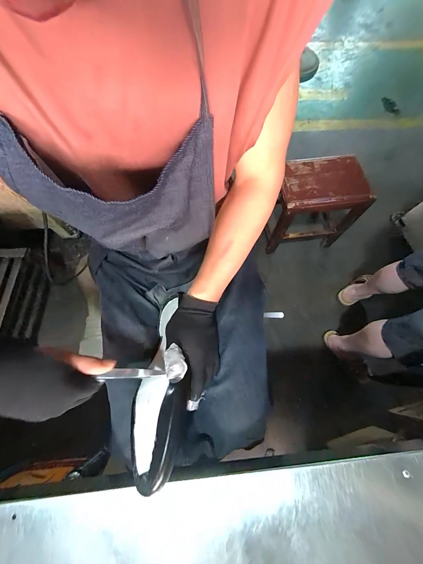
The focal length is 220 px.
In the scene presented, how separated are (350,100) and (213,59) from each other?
2.748m

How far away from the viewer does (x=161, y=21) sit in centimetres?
14.9

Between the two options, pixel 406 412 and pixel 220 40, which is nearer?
pixel 220 40

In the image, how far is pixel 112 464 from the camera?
323mm

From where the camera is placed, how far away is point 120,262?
1.391 ft

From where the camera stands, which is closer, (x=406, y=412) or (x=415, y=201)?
(x=406, y=412)

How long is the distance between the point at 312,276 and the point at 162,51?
1.237 meters

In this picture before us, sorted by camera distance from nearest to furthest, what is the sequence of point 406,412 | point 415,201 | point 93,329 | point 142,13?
point 142,13, point 93,329, point 406,412, point 415,201

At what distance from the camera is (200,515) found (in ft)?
0.952

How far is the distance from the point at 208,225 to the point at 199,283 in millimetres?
91

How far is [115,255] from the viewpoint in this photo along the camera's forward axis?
1.399 feet

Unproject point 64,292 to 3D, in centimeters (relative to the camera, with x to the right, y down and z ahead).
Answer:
(-77.4, 5.8, 114.6)

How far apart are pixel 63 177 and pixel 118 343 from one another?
0.872 feet

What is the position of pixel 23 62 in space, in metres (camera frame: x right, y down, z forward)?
(-0.127, -0.148, 0.146)

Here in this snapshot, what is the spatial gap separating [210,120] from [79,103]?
10.7 cm

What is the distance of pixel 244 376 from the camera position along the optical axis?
0.360 metres

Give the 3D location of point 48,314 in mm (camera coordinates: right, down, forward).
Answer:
(-815, 164, 1087)

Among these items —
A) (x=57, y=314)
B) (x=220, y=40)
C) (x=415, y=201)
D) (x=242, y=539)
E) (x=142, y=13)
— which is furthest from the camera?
(x=415, y=201)

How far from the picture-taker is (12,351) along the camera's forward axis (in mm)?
224

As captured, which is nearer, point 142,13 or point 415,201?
point 142,13

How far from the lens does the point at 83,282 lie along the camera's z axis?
1.990 feet

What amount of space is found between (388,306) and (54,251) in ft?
5.011

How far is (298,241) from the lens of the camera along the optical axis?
1286 mm
